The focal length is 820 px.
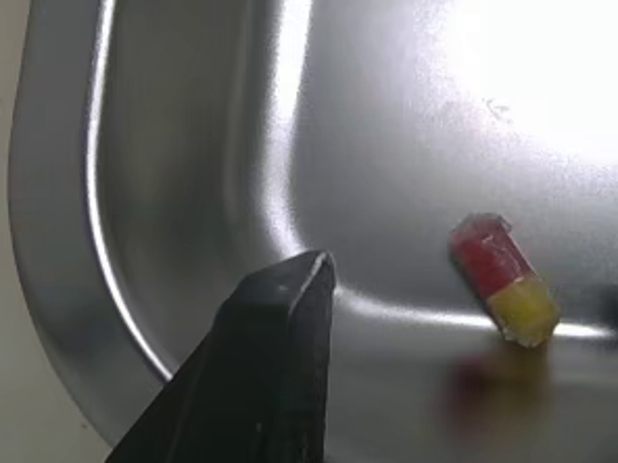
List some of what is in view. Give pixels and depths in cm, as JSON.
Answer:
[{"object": "red-yellow capsule", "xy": [502, 280], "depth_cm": 10.7}]

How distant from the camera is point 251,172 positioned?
0.126 meters

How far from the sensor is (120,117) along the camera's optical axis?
4.21 inches

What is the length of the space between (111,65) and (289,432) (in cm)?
5.6

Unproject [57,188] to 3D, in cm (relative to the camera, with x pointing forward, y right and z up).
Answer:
(10.5, -3.0, 0.5)

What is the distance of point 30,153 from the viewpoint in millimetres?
107

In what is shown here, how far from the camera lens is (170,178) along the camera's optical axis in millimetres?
114

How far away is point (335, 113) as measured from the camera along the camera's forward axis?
0.124 m

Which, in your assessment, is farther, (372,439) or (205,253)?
(205,253)

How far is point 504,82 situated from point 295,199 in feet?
0.116

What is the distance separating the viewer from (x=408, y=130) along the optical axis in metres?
0.121

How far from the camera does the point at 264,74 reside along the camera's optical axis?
127 mm

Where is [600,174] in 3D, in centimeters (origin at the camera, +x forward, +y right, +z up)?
(11.3, 4.2, 0.8)

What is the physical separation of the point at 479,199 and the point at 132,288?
1.93 inches

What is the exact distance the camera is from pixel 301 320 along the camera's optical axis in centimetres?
8.0

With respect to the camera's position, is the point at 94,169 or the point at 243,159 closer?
the point at 94,169

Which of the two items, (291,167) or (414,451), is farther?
(291,167)

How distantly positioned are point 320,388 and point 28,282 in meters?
0.041
